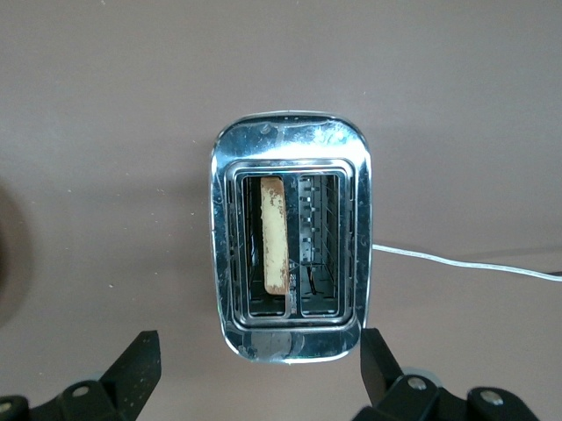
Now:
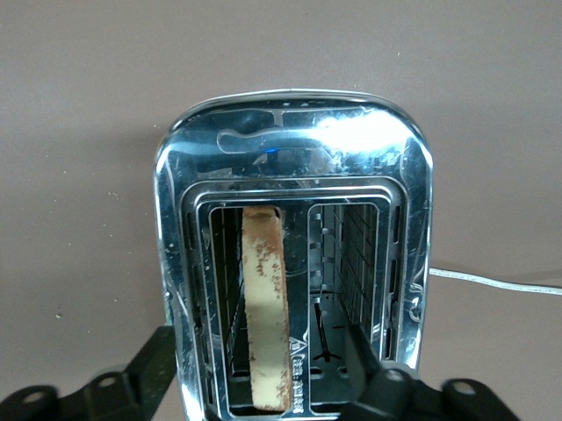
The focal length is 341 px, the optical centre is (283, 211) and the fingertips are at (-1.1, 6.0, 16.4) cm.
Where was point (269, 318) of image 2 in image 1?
[276, 227]
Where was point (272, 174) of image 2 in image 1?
[278, 157]
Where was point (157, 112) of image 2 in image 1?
[196, 132]
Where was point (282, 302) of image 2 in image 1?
[283, 219]
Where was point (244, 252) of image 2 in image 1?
[263, 195]
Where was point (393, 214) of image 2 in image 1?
[349, 182]
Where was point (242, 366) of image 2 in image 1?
[256, 295]
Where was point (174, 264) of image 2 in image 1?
[219, 210]
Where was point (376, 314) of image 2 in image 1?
[341, 244]
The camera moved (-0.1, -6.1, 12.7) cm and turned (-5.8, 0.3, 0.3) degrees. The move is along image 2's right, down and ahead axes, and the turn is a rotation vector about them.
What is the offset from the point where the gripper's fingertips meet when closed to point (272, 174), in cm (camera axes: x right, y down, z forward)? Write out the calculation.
Match in image 1: (278, 157)
Lens distortion: small
With the camera's turn undone = (278, 157) rotated by (5.8, -0.3, -0.3) degrees = (276, 121)
Parallax in y = 121 - 174 = -53 px
Pixels from centre = 121 - 211 = -90 px
Depth = (focal length * move down - pixels from centre * move ahead) / parallax = (341 * (-6.1) - (-90) * 12.7) / (-53) = (-2080.1 - (-1143)) / (-53) = -937.1 / (-53) = 17.7 cm
Right of the camera = (x - centre x) * depth / focal length = (272 - 283) * 17.7 / 341 = -0.6 cm
Down from the camera = (y - centre y) * depth / focal length = (174 - 211) * 17.7 / 341 = -1.9 cm
From the fingertips = (right, down, depth) - fingertips = (-0.6, -1.9, 17.7) - (-1.1, 6.0, 16.4) = (0.5, -7.9, 1.3) cm
Between the fingers? no
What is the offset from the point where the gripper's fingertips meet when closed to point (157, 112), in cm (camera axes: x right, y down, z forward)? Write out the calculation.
Match in image 1: (196, 132)
Lens distortion: small
With the camera's turn undone = (196, 132) rotated by (5.8, -0.3, -0.3) degrees = (191, 95)
Parallax in x = 191 - 157 = 34 px
Pixels from centre = 191 - 283 = -92 px
Depth = (focal length * move right - pixels from centre * move ahead) / parallax = (341 * (-0.1) - (-92) * 12.7) / 34 = (-34.1 - (-1168.4)) / 34 = 1134.3 / 34 = 33.4 cm
Right of the camera = (x - centre x) * depth / focal length = (157 - 283) * 33.4 / 341 = -12.3 cm
Down from the camera = (y - centre y) * depth / focal length = (112 - 211) * 33.4 / 341 = -9.7 cm
From the fingertips = (right, down, depth) - fingertips = (-12.3, -9.7, 33.4) - (-1.1, 6.0, 16.4) = (-11.2, -15.7, 17.0) cm
Between the fingers? no
